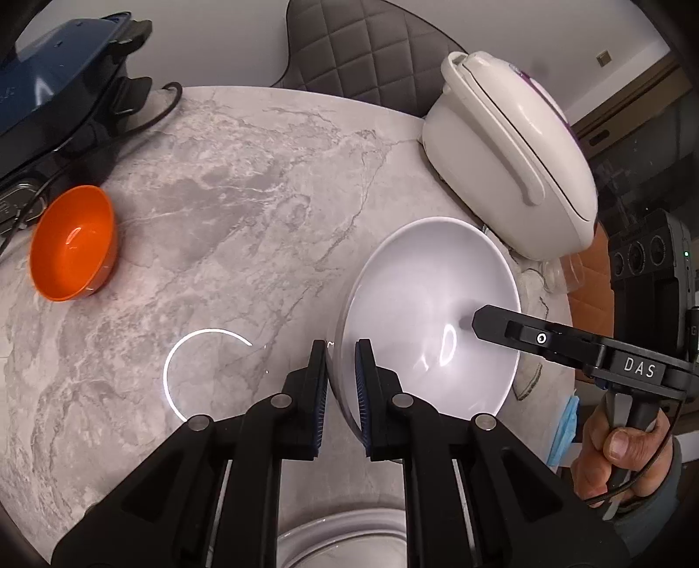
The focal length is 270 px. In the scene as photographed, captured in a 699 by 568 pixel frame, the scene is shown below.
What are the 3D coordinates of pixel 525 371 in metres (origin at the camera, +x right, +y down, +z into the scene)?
(0.268, 0.132, 0.315)

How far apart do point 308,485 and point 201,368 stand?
145 millimetres

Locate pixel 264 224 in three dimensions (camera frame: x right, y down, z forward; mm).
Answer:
(-76, -56, 258)

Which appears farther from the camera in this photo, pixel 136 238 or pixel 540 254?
pixel 540 254

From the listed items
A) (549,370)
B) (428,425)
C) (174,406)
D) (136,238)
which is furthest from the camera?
(549,370)

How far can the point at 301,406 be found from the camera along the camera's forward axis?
7.8 cm

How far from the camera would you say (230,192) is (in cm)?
25.3

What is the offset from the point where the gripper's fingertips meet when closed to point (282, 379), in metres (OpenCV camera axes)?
(-0.052, 0.052, 0.093)

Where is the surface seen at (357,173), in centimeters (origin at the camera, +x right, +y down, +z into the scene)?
(1.8, -13.3, 31.6)

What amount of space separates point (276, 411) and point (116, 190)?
297mm

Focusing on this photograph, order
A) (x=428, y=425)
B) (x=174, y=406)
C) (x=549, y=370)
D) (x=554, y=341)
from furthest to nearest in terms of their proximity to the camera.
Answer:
(x=549, y=370)
(x=174, y=406)
(x=554, y=341)
(x=428, y=425)

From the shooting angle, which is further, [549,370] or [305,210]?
[549,370]

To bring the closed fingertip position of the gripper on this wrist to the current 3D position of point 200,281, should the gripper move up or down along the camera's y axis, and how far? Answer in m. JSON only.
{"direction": "up", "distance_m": 0.035}

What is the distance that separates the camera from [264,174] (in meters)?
0.273

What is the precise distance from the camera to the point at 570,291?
39.0 cm

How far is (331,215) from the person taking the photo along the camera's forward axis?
286 mm

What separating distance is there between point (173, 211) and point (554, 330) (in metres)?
0.317

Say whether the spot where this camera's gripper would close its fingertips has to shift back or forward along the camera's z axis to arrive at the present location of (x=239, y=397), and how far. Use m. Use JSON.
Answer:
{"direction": "forward", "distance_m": 0.075}

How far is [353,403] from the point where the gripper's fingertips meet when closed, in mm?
26

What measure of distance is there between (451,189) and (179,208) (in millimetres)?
365

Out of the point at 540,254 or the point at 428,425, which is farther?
the point at 540,254

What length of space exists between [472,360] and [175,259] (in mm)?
254

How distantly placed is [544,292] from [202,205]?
1.764 ft

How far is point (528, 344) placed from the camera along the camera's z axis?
114 millimetres

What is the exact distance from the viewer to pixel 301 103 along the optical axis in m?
0.325

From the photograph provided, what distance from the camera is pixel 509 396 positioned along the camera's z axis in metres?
0.307

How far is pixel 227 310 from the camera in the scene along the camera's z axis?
8.80 inches
